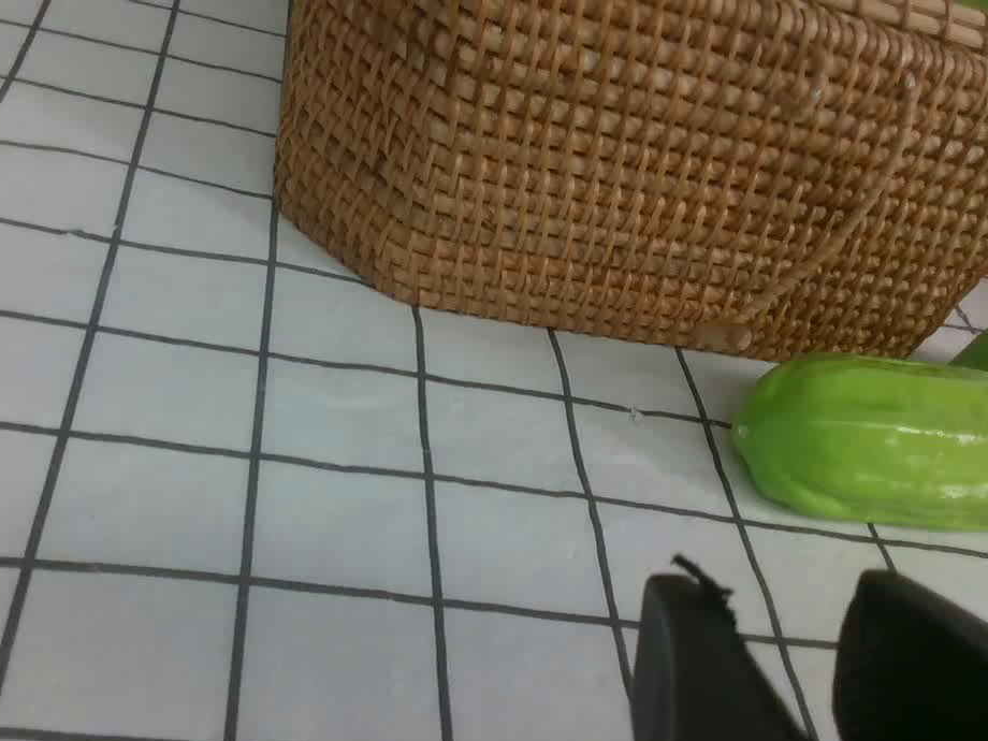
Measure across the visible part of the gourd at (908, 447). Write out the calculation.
Actual size: about 4.8 cm
Endpoints: (901, 524), (916, 362)
Size in pixels = sqrt((916 - 901)^2 + (524 - 362)^2) = 163 px
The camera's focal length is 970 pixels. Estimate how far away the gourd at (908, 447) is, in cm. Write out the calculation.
Depth = focal length * actual size / size in pixels = 970 * 4.8 / 163 = 28.6 cm
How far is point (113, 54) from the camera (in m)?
0.38
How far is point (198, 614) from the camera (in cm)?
22.2
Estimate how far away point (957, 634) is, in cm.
10.0
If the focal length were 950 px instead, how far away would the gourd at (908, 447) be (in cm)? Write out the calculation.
Depth = focal length * actual size / size in pixels = 950 * 4.8 / 163 = 28.0 cm
